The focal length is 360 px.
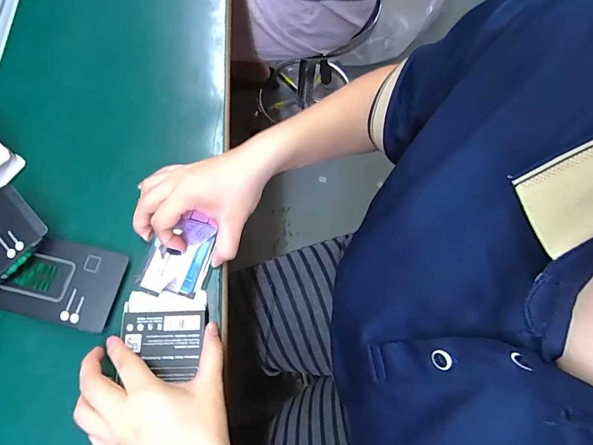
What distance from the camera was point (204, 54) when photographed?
451 millimetres

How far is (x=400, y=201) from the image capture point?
0.912ft

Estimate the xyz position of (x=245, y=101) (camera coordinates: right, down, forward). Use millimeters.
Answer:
(-171, -398, 1163)

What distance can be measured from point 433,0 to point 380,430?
1359 mm

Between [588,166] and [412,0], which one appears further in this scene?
[412,0]

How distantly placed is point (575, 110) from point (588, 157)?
0.087ft

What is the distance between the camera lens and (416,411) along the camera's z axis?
0.802ft

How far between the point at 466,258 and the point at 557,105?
0.305 feet

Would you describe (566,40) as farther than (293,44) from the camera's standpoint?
No

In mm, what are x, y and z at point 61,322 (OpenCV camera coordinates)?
(-218, 93, 309)

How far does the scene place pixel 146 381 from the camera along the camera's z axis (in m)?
0.26

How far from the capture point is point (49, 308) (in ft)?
1.03

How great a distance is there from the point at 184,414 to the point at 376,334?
0.508ft

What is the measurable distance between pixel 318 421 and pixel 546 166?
46.4cm

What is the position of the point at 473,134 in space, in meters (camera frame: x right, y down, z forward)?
(0.106, -0.054, 0.231)

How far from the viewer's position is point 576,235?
16.2cm

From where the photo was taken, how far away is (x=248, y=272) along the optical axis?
55.4cm

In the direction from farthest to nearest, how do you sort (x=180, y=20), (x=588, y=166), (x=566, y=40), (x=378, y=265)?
(x=180, y=20) > (x=378, y=265) > (x=566, y=40) > (x=588, y=166)

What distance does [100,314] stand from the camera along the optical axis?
12.57 inches

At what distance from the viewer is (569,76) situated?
192mm

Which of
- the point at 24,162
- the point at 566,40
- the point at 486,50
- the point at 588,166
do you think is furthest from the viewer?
the point at 24,162

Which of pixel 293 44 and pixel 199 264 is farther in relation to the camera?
pixel 293 44

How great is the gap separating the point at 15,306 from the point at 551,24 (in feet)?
1.48
